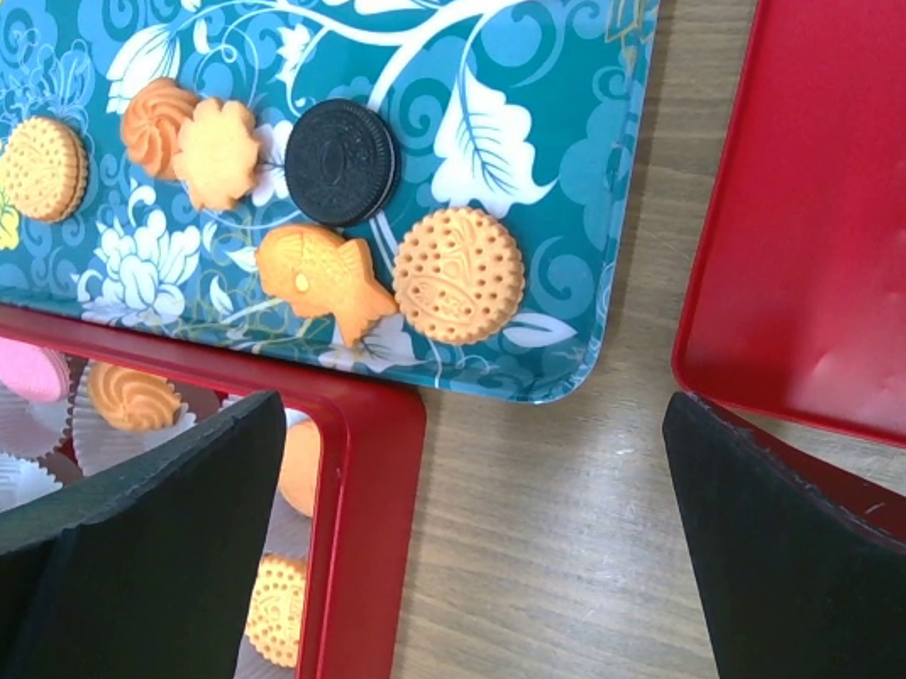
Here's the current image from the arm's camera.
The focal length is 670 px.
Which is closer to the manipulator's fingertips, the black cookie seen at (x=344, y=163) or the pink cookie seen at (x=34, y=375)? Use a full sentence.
Of the two candidates, the black cookie seen at (x=344, y=163) and the pink cookie seen at (x=34, y=375), the one nearest the TCP is the black cookie.

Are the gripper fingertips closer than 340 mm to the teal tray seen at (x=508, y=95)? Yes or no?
Yes

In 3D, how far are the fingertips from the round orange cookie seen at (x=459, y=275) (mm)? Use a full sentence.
The Euclidean distance from the gripper fingertips to the round orange cookie seen at (x=459, y=275) is 103 mm.

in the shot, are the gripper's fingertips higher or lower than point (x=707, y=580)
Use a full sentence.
In the shot, the gripper's fingertips appear higher than point (x=707, y=580).

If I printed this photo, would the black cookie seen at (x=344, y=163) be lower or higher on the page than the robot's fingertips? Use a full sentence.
In the photo, the black cookie seen at (x=344, y=163) appears higher than the robot's fingertips.

